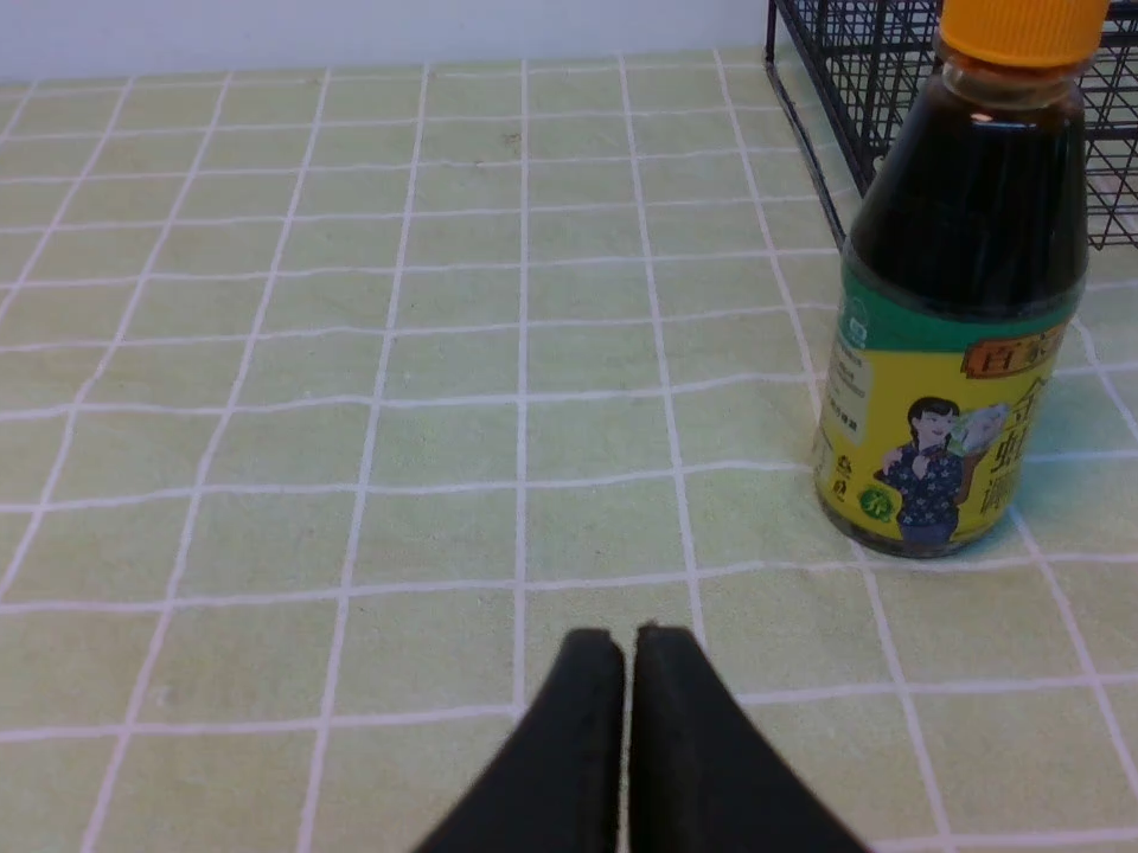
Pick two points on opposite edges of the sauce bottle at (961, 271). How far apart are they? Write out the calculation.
Real span ≈ 5.3 cm
Edge pixels: (844, 253), (1081, 290)
Span in the image = √((1081 − 844)² + (290 − 253)²) = 240 px
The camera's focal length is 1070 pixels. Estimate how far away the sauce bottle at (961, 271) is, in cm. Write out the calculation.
Depth = focal length × real span ÷ span in the image = 1070 × 5.3 ÷ 240 = 23.6 cm
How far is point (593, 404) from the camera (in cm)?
34.9
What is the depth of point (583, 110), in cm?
49.9
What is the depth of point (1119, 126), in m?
0.465
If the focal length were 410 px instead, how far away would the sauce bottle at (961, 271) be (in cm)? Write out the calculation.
Depth = focal length × real span ÷ span in the image = 410 × 5.3 ÷ 240 = 9.1 cm
